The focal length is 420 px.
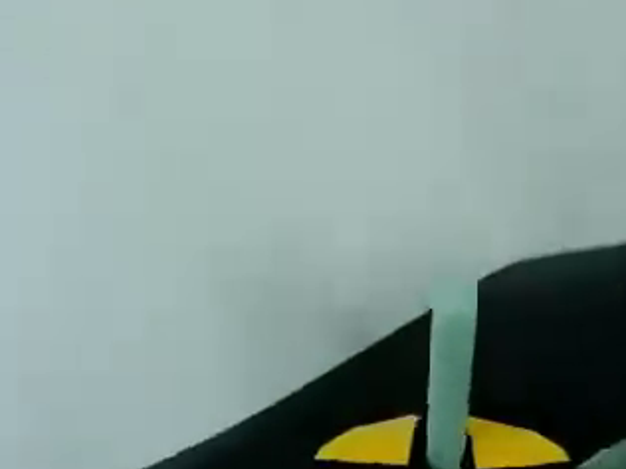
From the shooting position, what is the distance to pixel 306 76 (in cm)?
68.8

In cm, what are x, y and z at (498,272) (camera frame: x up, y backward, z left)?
(-7.5, -75.3, -35.6)

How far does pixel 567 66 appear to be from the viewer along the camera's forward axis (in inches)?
20.12

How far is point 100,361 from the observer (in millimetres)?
538

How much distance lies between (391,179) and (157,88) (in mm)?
429

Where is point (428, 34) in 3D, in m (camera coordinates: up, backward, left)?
(0.403, -0.750, -0.211)

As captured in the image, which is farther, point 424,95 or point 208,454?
point 424,95

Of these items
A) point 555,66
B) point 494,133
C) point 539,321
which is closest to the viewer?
point 539,321

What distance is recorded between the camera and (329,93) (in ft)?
2.293

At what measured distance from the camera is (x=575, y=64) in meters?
0.496

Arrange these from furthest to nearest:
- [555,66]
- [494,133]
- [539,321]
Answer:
1. [494,133]
2. [555,66]
3. [539,321]

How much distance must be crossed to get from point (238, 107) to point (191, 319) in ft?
1.072

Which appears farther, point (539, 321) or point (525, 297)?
point (525, 297)

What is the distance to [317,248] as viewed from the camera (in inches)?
26.14

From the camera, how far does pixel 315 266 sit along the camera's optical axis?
0.660m

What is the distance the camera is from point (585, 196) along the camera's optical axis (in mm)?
567

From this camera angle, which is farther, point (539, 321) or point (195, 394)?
point (195, 394)

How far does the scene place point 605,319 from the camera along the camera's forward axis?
0.345 metres

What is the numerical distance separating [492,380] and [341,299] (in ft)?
1.085

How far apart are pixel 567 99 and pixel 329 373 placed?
1.865 ft

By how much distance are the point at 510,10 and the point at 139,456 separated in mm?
912

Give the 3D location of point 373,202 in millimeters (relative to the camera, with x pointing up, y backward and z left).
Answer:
(53, -703, -102)

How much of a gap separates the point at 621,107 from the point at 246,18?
626 millimetres
